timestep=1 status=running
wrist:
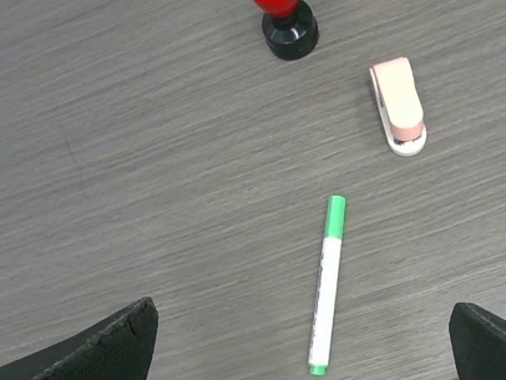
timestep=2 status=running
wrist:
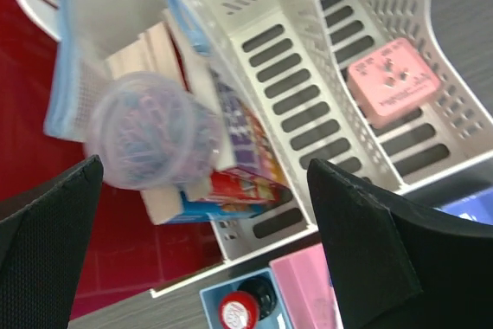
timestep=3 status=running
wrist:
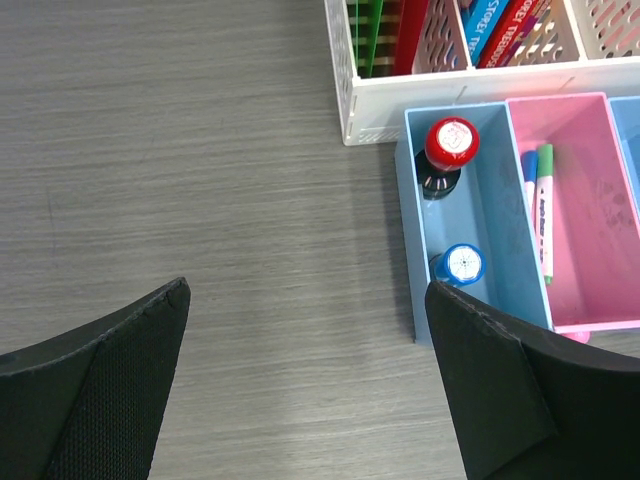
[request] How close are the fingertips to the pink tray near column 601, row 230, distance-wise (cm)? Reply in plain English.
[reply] The distance from the fingertips to the pink tray near column 601, row 230 is 25.6 cm.
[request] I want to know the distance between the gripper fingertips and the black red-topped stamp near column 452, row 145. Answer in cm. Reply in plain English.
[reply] The black red-topped stamp near column 452, row 145 lies roughly 17.1 cm from the fingertips.
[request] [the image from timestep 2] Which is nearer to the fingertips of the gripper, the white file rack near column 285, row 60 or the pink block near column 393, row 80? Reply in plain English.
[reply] Between the white file rack near column 285, row 60 and the pink block near column 393, row 80, the end effector is closest to the pink block.
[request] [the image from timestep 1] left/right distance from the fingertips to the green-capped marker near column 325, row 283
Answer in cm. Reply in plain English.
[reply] The lateral shift required before the jaws line up with the green-capped marker near column 325, row 283 is 0.9 cm to the right.
